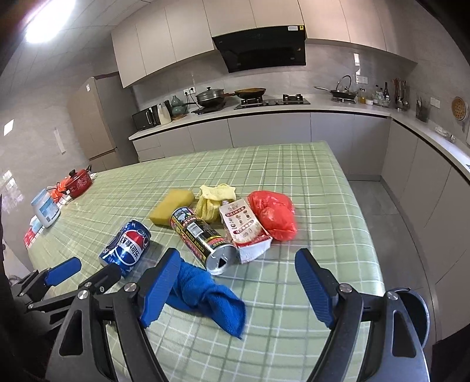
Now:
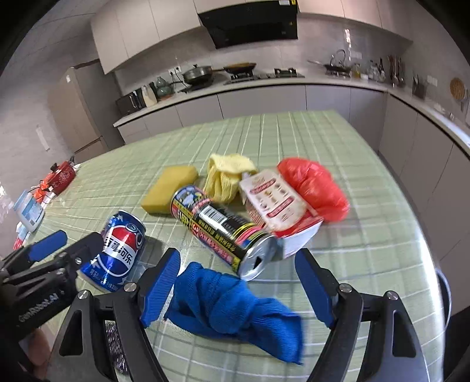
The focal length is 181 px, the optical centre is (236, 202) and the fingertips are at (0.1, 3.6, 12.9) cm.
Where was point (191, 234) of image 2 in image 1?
[182, 241]
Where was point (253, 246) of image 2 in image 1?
[214, 250]
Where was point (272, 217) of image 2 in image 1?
[237, 234]
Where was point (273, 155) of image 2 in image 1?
[255, 185]
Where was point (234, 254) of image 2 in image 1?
[203, 253]
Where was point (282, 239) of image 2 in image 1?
[238, 249]
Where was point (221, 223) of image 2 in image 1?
[199, 234]
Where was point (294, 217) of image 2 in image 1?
[252, 235]
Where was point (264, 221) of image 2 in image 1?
[231, 236]
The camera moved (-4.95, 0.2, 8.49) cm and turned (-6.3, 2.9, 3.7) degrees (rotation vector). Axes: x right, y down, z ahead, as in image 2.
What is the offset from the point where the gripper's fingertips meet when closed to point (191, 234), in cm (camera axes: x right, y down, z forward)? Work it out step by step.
Match in image 1: (182, 241)
Lens distortion: too large to triangulate
Depth ≈ 23.2 cm
Right of the camera ≈ -5.9 cm
Down from the camera ≈ 4.3 cm
Offset = (right, down, depth) - fingertips = (-5.9, 4.3, 23.2) - (0.1, 3.6, 12.9) = (-6.0, 0.7, 10.3) cm
Is that point where the fingertips would close? no
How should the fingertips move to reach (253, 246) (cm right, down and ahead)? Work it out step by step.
Match in image 1: (214, 250)
Lens distortion: small
Without the rotation = (214, 250) rotated by (6.3, -2.9, -3.7) degrees = (208, 231)
Parallax in x = 208 - 253 = -45 px
Pixels from centre = 208 - 236 = -28 px
Depth = (focal length × move right - pixels from centre × move ahead) / parallax = (181 × (-4.95) - (-28) × 8.49) / (-45) = (-895.95 - (-237.72)) / (-45) = -658.23 / (-45) = 14.6 cm
Right of the camera ≈ 1.4 cm
Down from the camera ≈ 3.7 cm
Offset = (right, down, depth) - fingertips = (1.4, 3.7, 14.6) - (0.1, 3.6, 12.9) = (1.3, 0.1, 1.7) cm
Is that point where the fingertips would close? no
